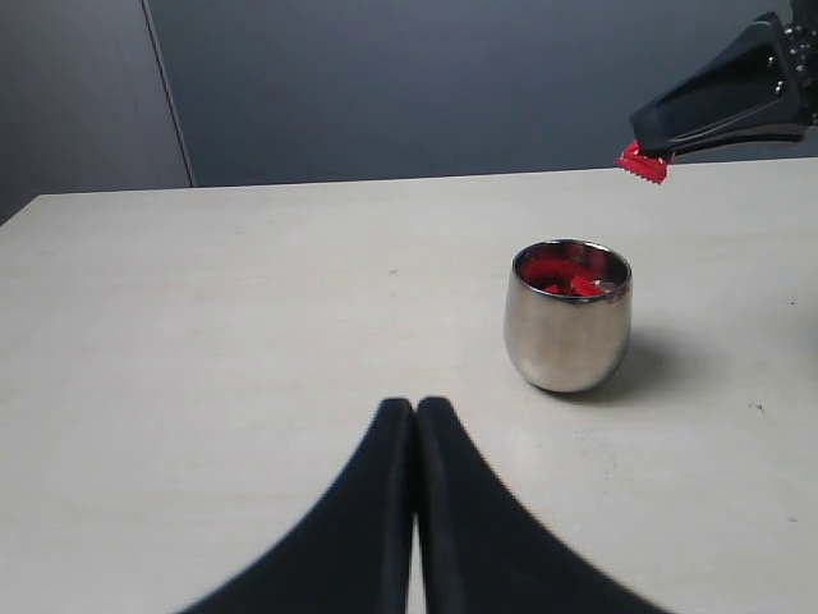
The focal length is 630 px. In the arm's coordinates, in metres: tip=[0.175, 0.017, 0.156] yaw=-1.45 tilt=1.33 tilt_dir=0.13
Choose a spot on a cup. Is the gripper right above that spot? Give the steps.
Cup: at (566, 342)
Spot straight below the gripper: below the image
Error right in the image ≈ 0.090 m
Error up in the image ≈ 0.210 m
Image right, in the arm's axes = (cos(yaw), sin(yaw)) = (cos(-1.45), sin(-1.45)) = (0.121, -0.993)
Image up, in the arm's axes = (-sin(yaw), cos(yaw)) = (0.993, 0.121)
Move = error right * image right + error up * image up = 0.090 * (0.121, -0.993) + 0.210 * (0.993, 0.121) = (0.219, -0.064) m
Goal = tip + move = (0.175, 0.017) + (0.219, -0.064) = (0.394, -0.047) m
Length of the move = sqrt(0.219^2 + (-0.064)^2) = 0.228 m
Lined up (within 0.02 m)? 0.228 >= 0.02, so no
